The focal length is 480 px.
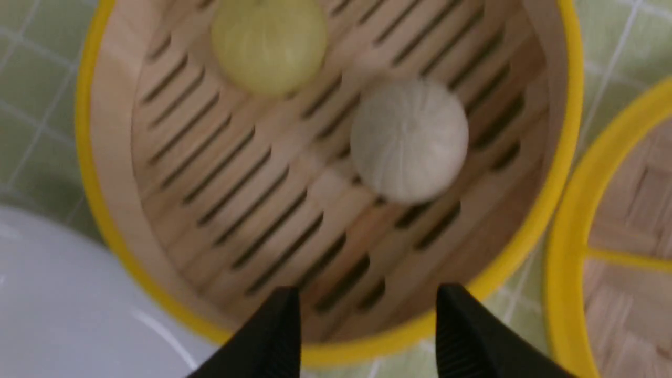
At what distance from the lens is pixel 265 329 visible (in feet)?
0.303

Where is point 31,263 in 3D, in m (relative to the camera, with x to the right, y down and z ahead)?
(-0.174, 0.036, 0.265)

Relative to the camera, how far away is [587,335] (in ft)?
0.686

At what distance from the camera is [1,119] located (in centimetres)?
30.1

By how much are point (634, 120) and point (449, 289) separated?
0.170 m

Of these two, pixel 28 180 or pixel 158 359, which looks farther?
pixel 28 180

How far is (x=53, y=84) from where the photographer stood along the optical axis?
0.982 ft

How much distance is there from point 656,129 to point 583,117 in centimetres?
3.4

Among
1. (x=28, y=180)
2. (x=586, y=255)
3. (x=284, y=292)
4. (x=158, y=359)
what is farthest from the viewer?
(x=28, y=180)

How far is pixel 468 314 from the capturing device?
96mm

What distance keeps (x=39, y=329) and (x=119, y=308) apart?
51 mm

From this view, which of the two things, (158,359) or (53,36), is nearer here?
(158,359)

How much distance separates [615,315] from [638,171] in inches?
2.57

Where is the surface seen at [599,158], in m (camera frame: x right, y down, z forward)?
(0.119, -0.018, 0.224)

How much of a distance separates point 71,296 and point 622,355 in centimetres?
27.2

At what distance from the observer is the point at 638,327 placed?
7.96 inches

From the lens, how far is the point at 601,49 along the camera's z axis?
250 millimetres

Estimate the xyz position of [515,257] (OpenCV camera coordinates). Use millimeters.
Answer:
(62, 22, 176)

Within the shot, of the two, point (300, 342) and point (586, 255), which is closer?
point (300, 342)

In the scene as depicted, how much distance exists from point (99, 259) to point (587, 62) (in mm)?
280

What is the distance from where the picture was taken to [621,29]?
251 millimetres

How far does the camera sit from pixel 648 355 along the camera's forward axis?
0.199 m

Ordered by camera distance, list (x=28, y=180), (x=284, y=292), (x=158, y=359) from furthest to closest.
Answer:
1. (x=28, y=180)
2. (x=158, y=359)
3. (x=284, y=292)
